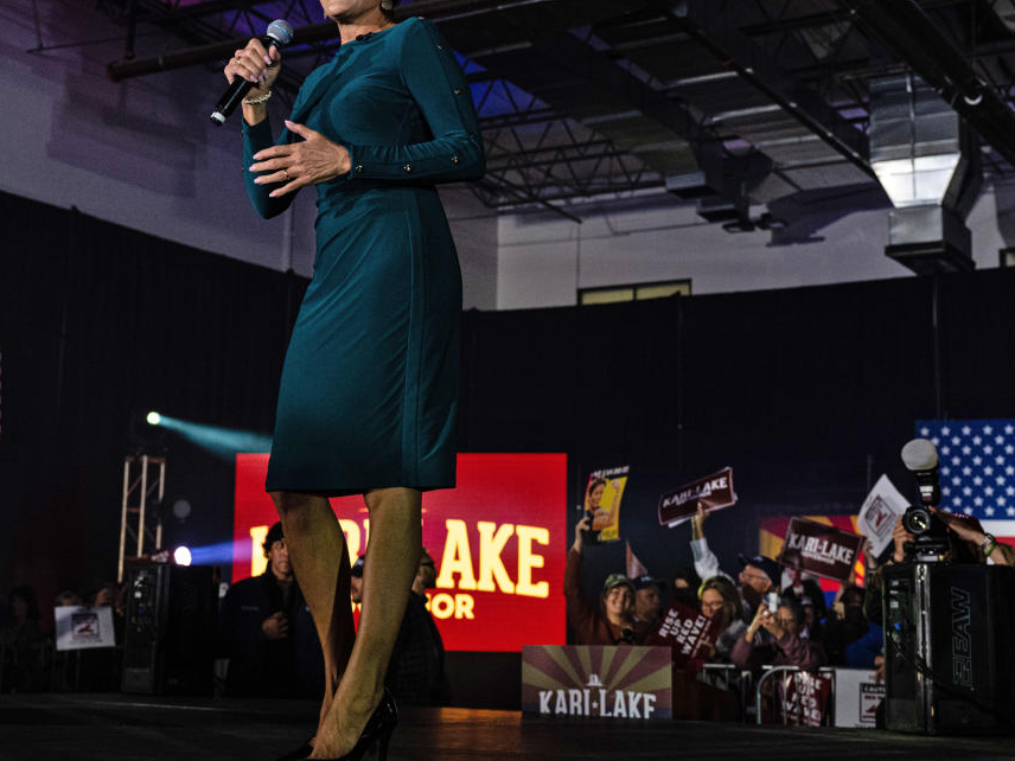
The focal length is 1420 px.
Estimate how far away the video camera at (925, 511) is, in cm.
421.1
